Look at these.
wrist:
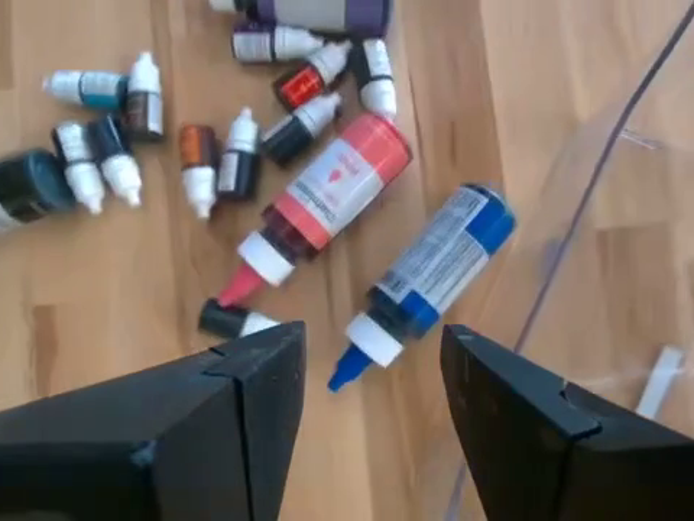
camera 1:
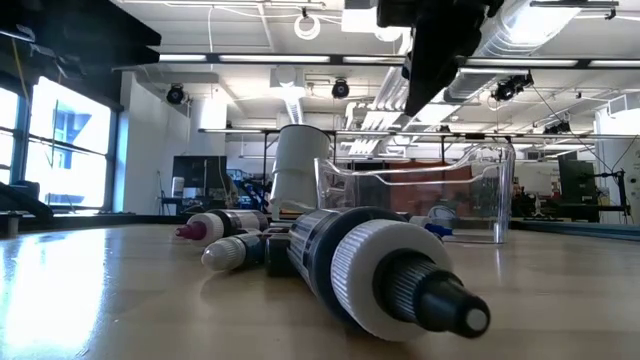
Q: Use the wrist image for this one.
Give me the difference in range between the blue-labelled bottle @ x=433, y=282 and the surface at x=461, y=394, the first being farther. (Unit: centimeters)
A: ~12.4 centimetres
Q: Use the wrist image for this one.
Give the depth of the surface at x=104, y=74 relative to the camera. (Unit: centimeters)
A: ~24.9 centimetres
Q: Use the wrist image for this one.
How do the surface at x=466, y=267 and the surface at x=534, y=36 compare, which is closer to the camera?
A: The surface at x=466, y=267
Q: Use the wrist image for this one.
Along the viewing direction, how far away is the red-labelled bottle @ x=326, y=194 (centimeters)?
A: ~22.2 centimetres
